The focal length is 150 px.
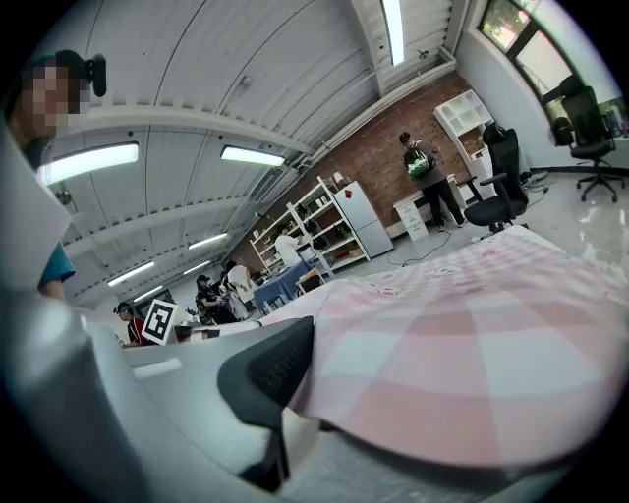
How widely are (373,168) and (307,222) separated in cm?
187.3

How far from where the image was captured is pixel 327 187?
3163 millimetres

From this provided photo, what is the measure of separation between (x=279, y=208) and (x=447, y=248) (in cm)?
410.5

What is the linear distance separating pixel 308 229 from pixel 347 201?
107.2 centimetres

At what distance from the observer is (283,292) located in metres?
1.86

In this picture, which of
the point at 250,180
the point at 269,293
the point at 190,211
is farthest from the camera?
the point at 250,180

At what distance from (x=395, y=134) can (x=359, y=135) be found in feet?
2.51

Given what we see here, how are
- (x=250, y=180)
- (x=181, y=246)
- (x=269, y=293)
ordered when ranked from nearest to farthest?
(x=269, y=293)
(x=250, y=180)
(x=181, y=246)

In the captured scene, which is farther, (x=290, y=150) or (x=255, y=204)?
(x=255, y=204)

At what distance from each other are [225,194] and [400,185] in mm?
3791

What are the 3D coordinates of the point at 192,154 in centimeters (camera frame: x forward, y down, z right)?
(150.8, -128.8, -171.5)

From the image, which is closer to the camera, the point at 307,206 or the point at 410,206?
the point at 410,206

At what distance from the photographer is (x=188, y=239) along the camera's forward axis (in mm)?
3548

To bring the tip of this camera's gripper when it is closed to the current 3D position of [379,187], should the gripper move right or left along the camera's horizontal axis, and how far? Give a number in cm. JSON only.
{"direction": "right", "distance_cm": 137.5}

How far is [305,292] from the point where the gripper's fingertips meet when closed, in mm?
1664

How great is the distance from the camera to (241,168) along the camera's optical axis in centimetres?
250.1

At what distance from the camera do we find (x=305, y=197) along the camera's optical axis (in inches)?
123.94

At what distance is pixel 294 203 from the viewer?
404.0 centimetres

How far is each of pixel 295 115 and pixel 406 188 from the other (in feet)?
8.13

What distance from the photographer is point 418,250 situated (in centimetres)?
205.2

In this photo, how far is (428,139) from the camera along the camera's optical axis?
2103 mm

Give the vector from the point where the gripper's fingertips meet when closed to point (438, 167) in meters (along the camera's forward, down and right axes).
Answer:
(1.483, -1.181, 1.747)

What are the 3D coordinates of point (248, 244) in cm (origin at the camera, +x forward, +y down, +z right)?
(514.5, -11.3, -246.1)

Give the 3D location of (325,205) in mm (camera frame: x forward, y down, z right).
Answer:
(2985, -853, 210)

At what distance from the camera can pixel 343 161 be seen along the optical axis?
305.8 cm

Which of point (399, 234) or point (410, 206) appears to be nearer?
point (410, 206)

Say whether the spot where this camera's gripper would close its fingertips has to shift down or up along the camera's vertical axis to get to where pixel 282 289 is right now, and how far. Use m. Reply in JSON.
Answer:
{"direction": "down", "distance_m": 0.493}
